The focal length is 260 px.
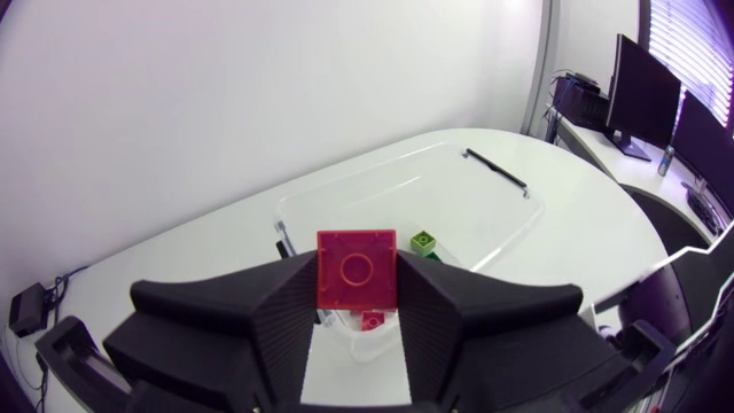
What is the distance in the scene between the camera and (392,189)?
355 mm

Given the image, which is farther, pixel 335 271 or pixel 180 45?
pixel 180 45

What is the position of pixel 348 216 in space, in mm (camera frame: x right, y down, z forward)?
(-11, 38, 334)

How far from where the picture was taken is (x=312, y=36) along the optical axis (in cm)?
46.3

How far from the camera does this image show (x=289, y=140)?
0.57m

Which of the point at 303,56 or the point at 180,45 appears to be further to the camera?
the point at 303,56

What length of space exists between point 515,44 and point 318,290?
1.26 meters

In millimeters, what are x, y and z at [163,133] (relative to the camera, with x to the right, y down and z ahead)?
(-369, -102, 391)

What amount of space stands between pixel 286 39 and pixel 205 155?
0.933 feet

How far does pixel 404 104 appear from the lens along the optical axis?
0.71 m

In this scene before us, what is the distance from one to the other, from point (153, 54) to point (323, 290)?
1.576 ft

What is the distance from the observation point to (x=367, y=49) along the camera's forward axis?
552mm

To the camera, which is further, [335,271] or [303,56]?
[303,56]

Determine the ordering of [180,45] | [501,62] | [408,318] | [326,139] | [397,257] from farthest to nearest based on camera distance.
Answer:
[501,62] → [326,139] → [180,45] → [397,257] → [408,318]

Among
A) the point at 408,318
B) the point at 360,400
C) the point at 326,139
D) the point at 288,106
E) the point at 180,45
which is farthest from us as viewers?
the point at 326,139

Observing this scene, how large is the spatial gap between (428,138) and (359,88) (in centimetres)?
28.9

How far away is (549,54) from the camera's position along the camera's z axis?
619 mm

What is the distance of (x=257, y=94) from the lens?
18.50 inches

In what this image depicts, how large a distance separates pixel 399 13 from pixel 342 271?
2.125 feet

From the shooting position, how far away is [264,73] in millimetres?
454

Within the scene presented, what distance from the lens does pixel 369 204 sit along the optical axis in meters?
0.35

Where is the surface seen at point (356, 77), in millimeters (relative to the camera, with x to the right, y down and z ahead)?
(0, -260, 578)

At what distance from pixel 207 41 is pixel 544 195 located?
2.672 feet
